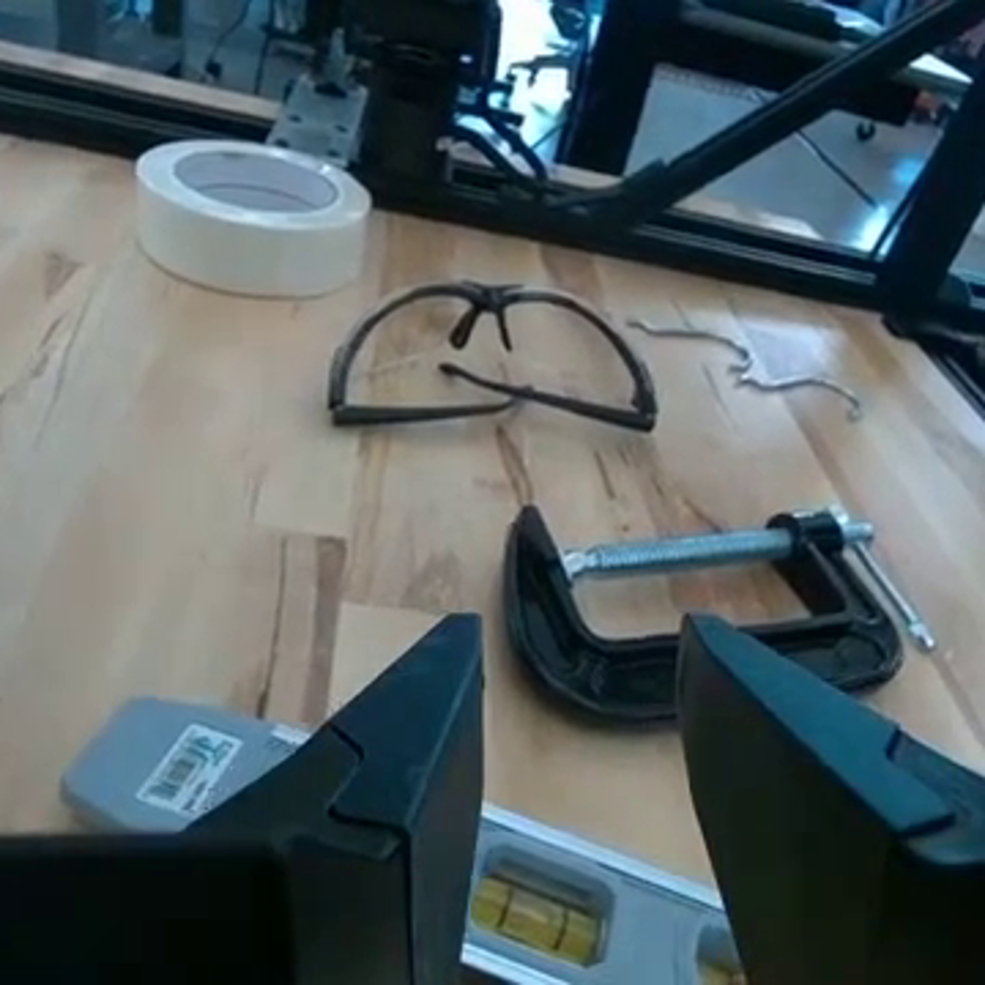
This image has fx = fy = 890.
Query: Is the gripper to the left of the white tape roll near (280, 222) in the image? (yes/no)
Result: No
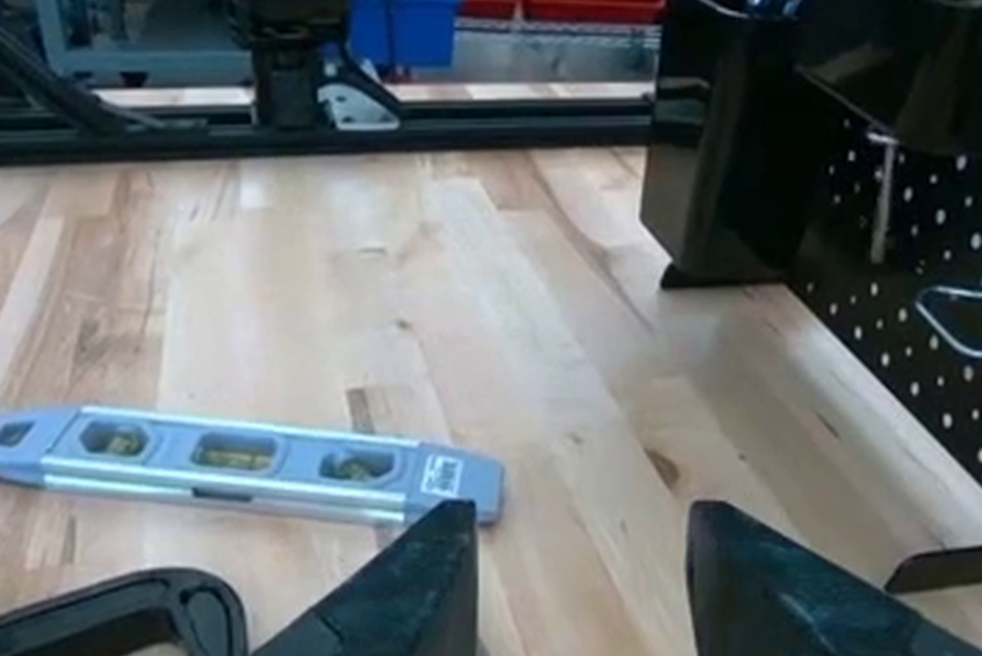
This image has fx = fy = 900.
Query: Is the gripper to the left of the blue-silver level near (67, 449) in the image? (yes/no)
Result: No
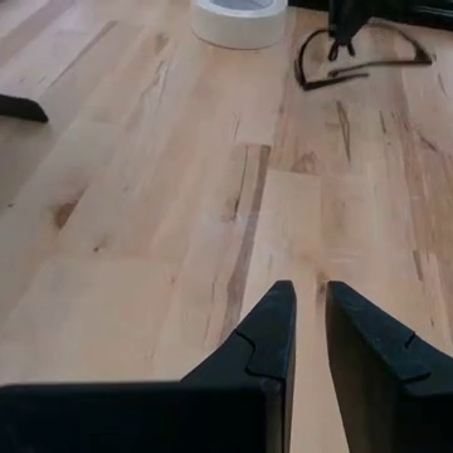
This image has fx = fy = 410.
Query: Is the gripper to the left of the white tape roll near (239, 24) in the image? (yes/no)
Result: No
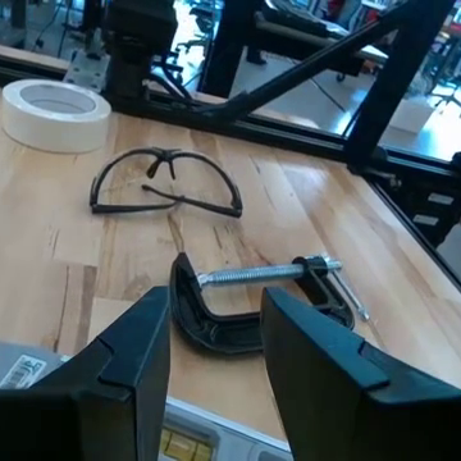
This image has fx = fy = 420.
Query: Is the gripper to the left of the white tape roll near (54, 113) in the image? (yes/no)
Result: No
